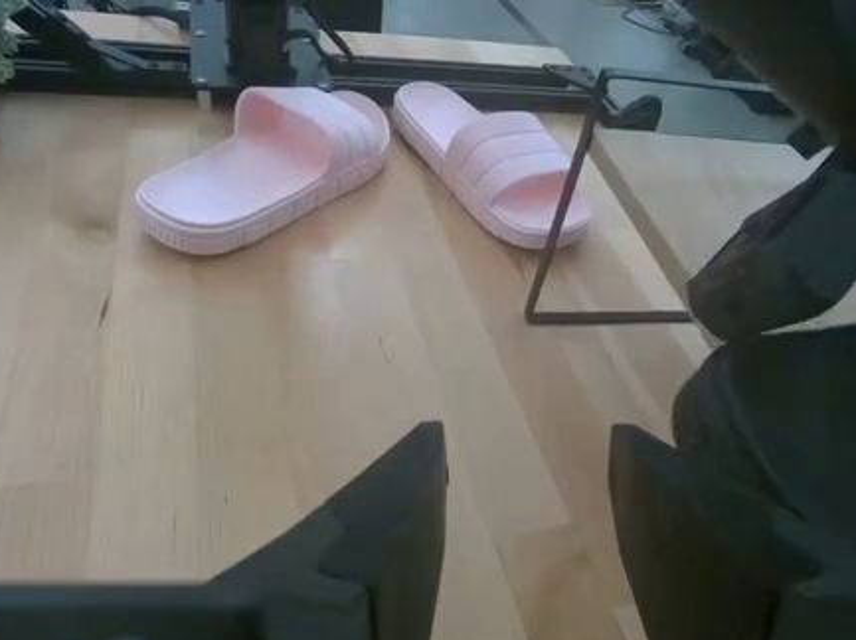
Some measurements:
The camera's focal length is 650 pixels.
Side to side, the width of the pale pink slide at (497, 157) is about 9.4 cm.
